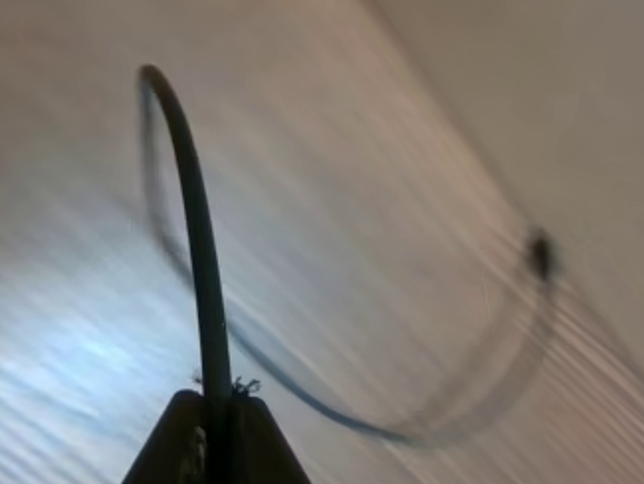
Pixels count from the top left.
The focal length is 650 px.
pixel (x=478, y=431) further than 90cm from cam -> no
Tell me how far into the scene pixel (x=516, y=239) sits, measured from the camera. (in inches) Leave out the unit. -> 16.8
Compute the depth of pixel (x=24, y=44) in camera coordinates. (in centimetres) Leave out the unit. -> 26.4
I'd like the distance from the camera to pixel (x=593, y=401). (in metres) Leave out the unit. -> 0.470
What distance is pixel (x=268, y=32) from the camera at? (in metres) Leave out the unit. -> 0.327
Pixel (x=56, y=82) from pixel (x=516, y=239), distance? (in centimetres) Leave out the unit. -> 29.2
